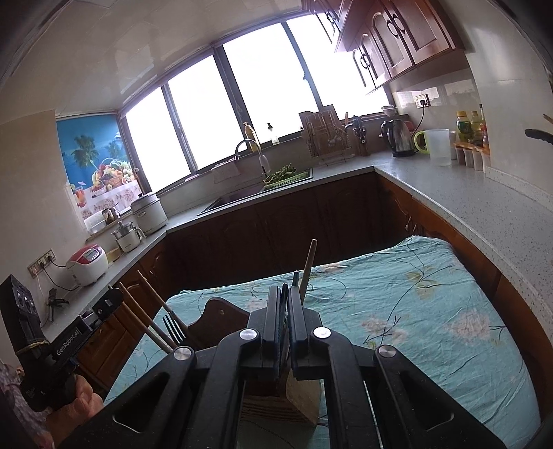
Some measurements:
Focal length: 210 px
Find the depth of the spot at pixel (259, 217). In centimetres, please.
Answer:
about 114.3 cm
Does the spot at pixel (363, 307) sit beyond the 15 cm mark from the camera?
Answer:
yes
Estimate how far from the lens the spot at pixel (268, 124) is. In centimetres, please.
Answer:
about 144.9 cm
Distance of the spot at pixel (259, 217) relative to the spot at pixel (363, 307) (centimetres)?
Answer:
about 89.3 cm
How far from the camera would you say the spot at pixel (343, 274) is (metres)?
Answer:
about 0.410 m
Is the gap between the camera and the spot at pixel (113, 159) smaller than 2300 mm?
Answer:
yes
